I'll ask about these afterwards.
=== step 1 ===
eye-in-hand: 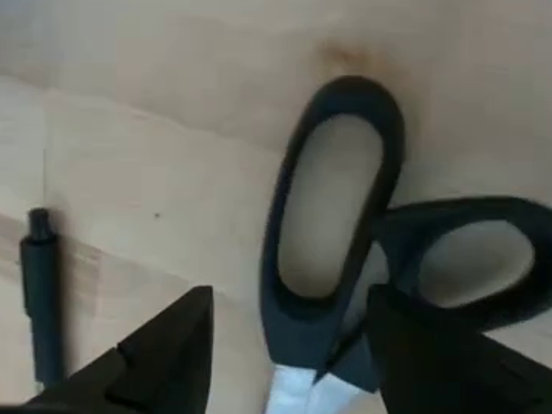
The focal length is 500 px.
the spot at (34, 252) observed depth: 15 cm.
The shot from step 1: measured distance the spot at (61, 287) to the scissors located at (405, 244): 11 cm.
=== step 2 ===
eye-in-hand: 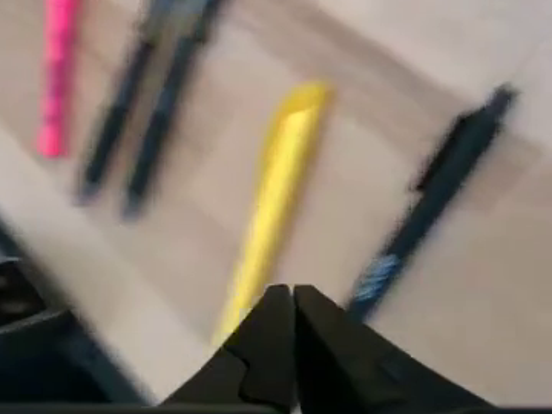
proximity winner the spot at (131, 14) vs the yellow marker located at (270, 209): The yellow marker located at (270, 209).
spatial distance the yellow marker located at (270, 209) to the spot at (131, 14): 11 cm.
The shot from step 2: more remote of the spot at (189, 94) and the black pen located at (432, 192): The spot at (189, 94).
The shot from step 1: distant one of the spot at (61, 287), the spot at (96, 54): The spot at (61, 287).
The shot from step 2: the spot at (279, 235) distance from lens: 19 cm.
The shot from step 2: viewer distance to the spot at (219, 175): 21 cm.
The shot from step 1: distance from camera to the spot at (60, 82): 13 cm.
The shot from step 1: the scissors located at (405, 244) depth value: 12 cm.
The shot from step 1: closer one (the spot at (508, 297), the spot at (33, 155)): The spot at (508, 297).
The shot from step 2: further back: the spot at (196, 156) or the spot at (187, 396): The spot at (196, 156).
